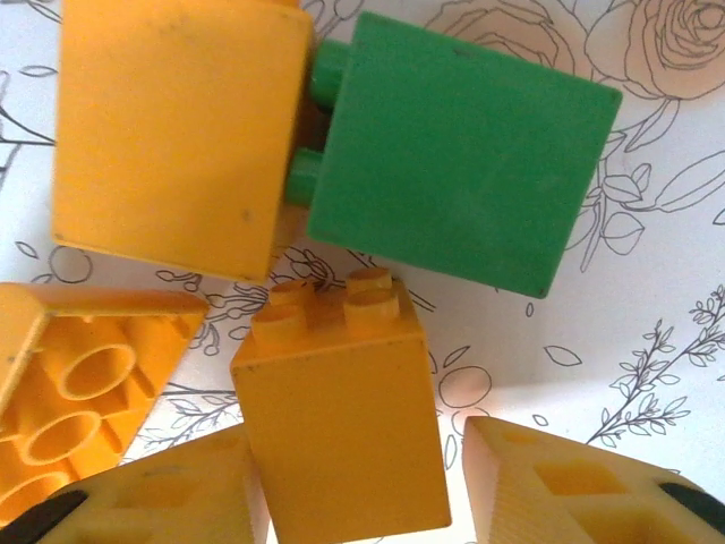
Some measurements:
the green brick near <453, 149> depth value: 0.06 m
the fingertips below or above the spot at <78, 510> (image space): above
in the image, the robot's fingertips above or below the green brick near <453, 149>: below
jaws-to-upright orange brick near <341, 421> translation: left: 0.01 m / up: 0.02 m / back: 0.01 m
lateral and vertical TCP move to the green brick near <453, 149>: right: 0.01 m / up: 0.06 m
